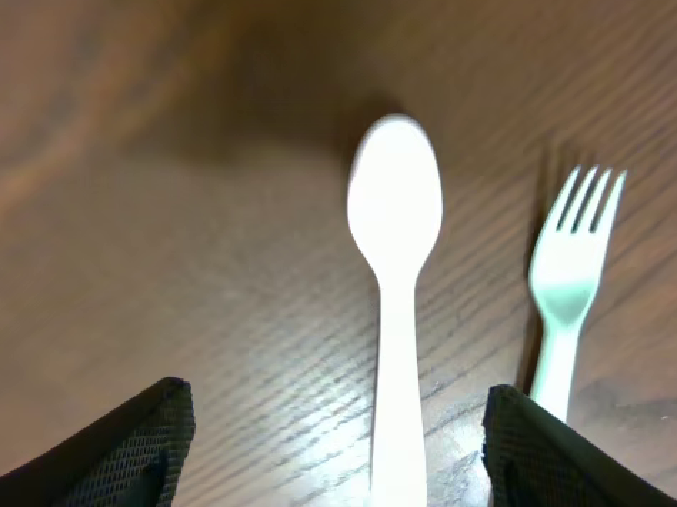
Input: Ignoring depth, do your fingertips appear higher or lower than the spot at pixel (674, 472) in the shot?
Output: Higher.
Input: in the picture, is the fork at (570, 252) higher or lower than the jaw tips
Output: Higher.
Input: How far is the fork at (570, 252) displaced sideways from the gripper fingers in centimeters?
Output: 8.6 centimetres to the right.
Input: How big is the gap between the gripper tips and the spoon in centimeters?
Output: About 9.3 centimetres.
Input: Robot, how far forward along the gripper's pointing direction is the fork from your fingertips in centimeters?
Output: About 8.3 centimetres.
